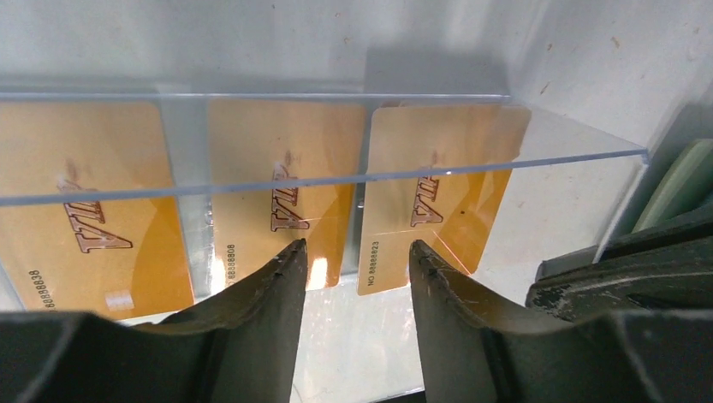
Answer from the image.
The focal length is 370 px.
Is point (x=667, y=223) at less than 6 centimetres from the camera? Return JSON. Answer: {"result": false}
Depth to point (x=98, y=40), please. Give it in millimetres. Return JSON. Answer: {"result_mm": 103}
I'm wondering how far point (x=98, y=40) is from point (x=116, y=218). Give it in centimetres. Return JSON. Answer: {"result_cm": 5.5}
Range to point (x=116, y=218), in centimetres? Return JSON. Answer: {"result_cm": 12.4}
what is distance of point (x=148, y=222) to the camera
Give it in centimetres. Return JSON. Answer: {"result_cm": 12.9}
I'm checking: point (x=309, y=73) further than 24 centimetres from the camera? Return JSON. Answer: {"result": false}
